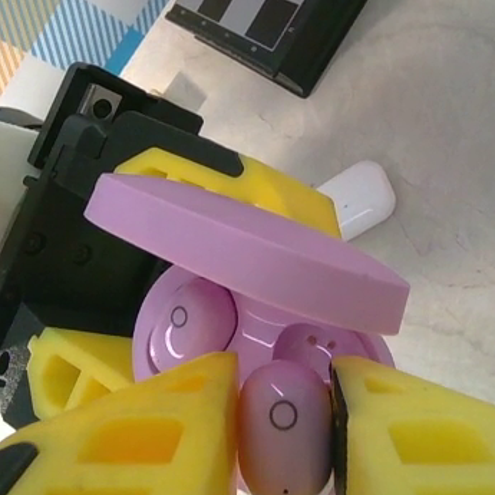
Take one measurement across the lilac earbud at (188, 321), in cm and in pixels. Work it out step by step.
Actual span ≈ 1.9 cm
Edge pixels: (151, 335), (234, 305)
Apparent span = sqrt((234 - 151)^2 + (335 - 305)^2) = 88 px
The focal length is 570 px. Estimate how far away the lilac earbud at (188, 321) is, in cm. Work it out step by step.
Distance = focal length * actual span / apparent span = 570 * 1.9 / 88 = 12.3 cm
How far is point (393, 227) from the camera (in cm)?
36.9
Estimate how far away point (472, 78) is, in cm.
36.6
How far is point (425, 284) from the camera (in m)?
0.34
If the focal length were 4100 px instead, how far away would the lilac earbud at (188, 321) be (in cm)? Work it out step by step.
Distance = focal length * actual span / apparent span = 4100 * 1.9 / 88 = 88.5 cm
